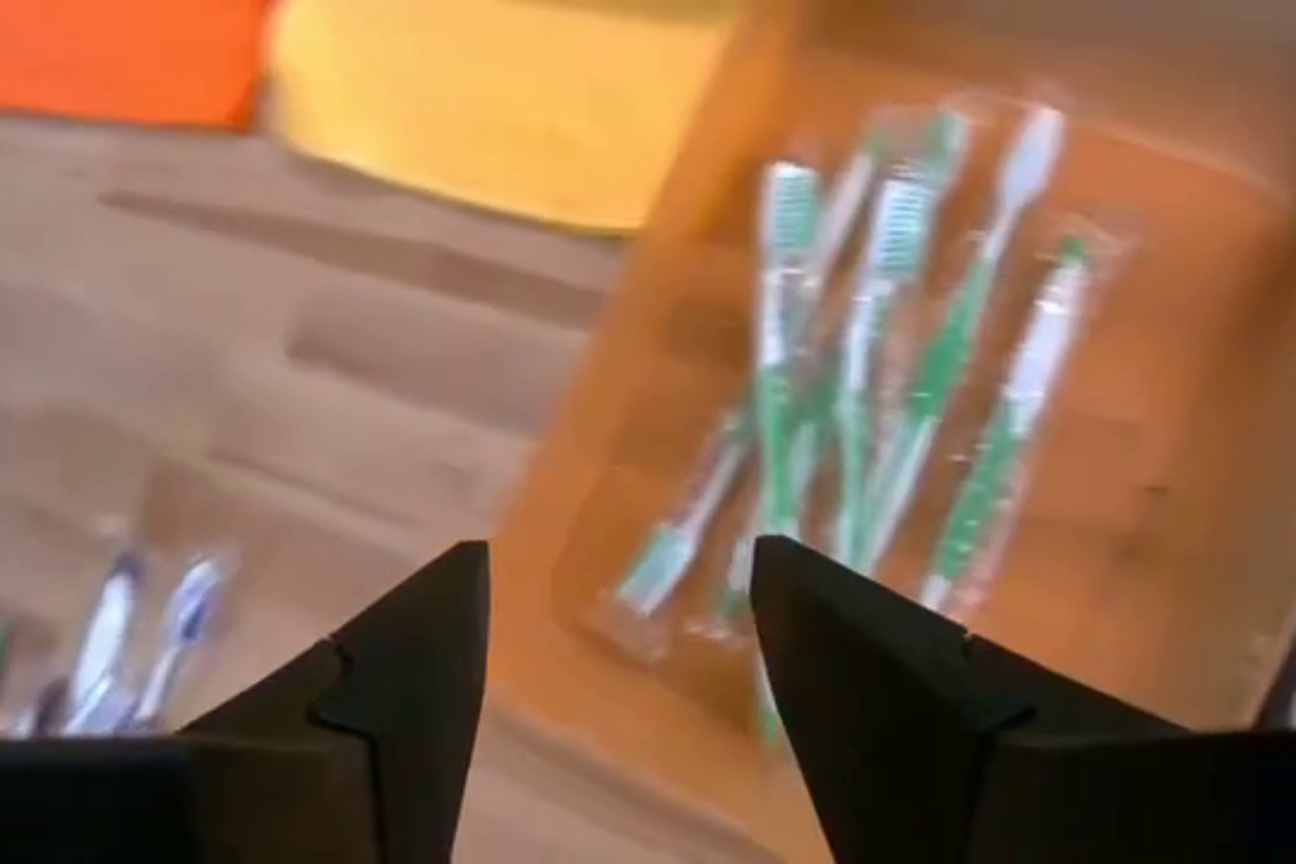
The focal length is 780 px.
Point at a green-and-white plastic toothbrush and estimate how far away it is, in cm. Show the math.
Position in the image: (915, 188)
Edges: (833, 529), (936, 112)
Size in the image = √((936 - 833)² + (529 - 112)²) = 430 px
Real size ≈ 14.2 cm
Distance from the camera = focal length × real size / size in the image = 780 × 14.2 / 430 = 25.8 cm
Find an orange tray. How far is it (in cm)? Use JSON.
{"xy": [1150, 596], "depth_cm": 24.4}
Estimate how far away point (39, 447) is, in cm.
33.5
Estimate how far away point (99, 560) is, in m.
0.323
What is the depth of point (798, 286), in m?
0.251
